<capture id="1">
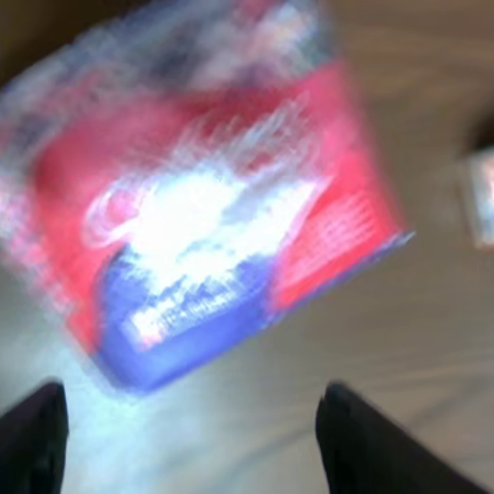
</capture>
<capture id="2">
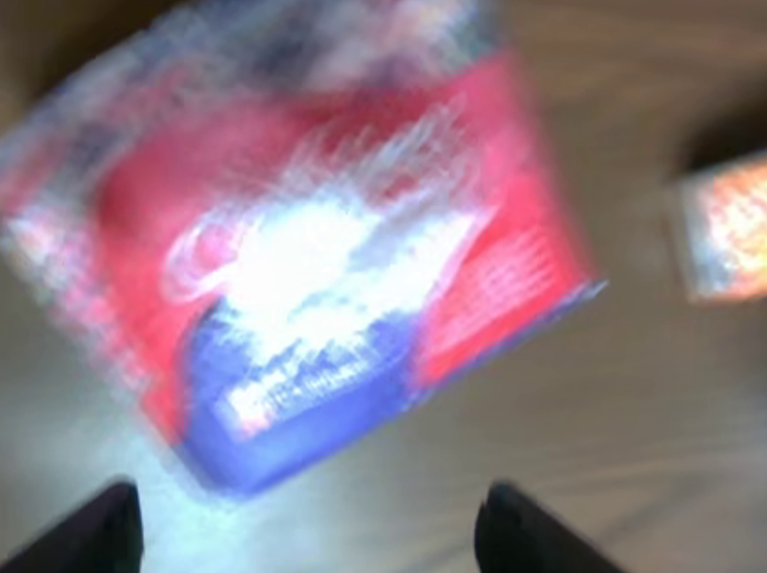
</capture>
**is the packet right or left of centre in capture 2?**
left

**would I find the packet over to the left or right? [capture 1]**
left

